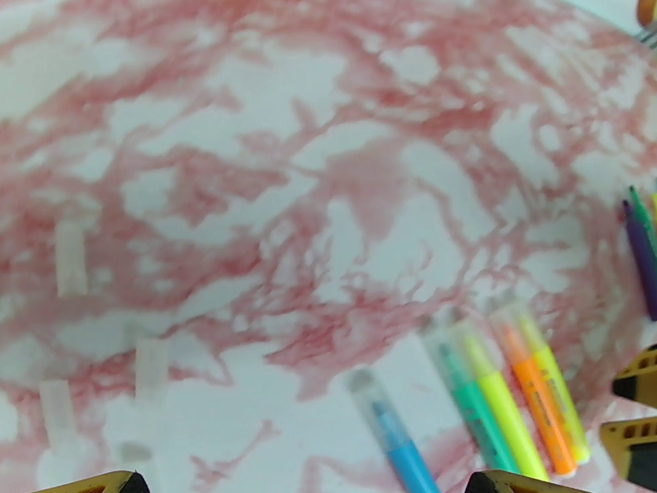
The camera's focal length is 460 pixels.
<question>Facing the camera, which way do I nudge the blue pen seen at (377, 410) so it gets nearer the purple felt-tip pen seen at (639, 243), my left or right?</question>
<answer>left</answer>
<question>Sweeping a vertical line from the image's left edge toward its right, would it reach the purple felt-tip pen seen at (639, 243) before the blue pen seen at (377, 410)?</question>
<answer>no</answer>
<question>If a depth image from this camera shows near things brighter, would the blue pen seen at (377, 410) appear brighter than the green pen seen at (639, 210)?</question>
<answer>yes</answer>
